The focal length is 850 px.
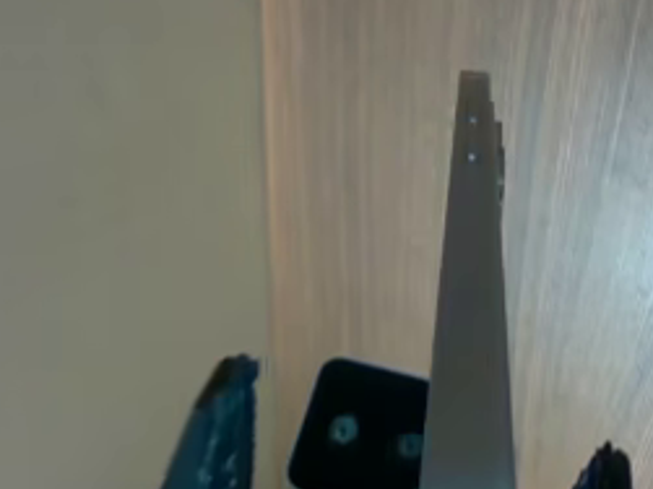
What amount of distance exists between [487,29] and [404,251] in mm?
186

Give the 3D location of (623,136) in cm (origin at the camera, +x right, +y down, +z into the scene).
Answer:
(14.6, -5.3, 39.8)

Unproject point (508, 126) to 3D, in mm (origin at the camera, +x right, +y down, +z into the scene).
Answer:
(101, -65, 456)

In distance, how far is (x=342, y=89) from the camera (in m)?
0.558

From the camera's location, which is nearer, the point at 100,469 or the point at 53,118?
the point at 53,118

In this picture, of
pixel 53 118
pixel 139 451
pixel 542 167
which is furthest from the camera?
pixel 139 451

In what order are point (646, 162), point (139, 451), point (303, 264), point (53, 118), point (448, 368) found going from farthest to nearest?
point (139, 451), point (303, 264), point (53, 118), point (646, 162), point (448, 368)

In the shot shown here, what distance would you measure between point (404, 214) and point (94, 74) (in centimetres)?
20.9

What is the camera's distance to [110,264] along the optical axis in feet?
2.036

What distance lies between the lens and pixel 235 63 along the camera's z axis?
60.4 centimetres

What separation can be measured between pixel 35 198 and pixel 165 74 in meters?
0.112

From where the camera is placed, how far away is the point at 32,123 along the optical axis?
0.529 metres

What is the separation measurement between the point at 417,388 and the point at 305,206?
0.414 metres

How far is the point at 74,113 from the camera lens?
0.542 metres

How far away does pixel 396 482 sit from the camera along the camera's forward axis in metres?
0.229

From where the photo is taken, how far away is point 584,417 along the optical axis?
50.4 centimetres

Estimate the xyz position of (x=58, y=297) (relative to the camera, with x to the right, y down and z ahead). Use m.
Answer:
(-0.176, 0.036, 0.605)

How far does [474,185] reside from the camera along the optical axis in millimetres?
132

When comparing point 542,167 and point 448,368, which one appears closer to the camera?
point 448,368

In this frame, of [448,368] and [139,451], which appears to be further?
[139,451]

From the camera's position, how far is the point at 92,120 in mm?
555

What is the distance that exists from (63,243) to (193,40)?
0.157 meters

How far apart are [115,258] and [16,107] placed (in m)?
0.140
